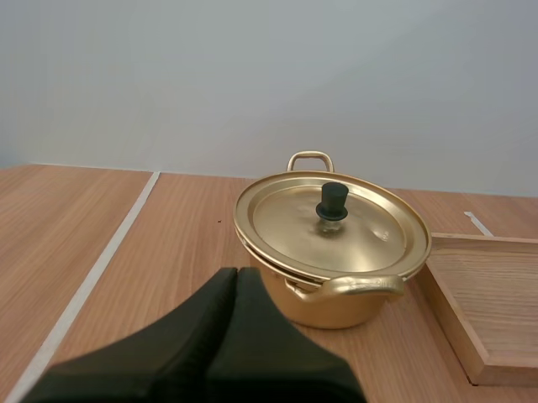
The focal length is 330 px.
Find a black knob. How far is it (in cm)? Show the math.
Location: (331, 210)
Edges: (331, 220), (333, 182)
Span in the image = √((333 − 331)² + (220 − 182)²) = 38 px
Physical span ≈ 3.2 cm
Distance from the camera = focal length × physical span ÷ span in the image = 330 × 3.2 ÷ 38 = 27.8 cm
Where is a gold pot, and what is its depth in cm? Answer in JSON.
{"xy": [334, 243], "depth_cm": 25.3}
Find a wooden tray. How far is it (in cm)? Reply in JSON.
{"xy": [479, 280], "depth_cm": 32.6}
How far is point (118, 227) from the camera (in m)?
0.37
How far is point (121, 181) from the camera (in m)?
0.46
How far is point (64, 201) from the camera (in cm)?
40.1
